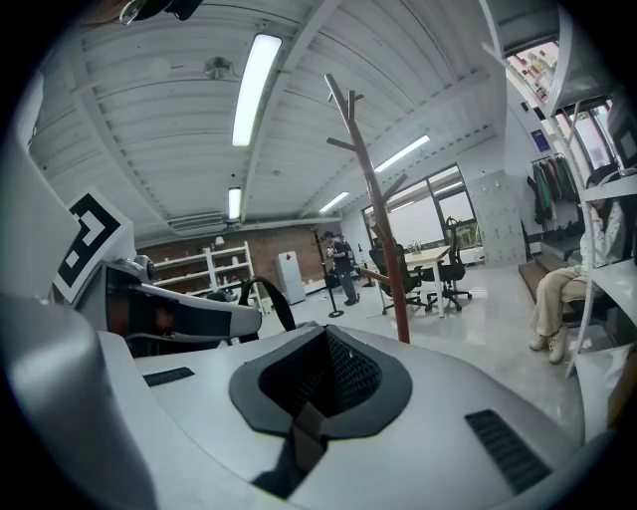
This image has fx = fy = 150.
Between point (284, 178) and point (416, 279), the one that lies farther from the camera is point (284, 178).
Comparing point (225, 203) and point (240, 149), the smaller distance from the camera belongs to point (240, 149).
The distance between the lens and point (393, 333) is 1.56 m.
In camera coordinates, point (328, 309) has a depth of 3.08 m.
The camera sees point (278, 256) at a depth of 4.10 m.
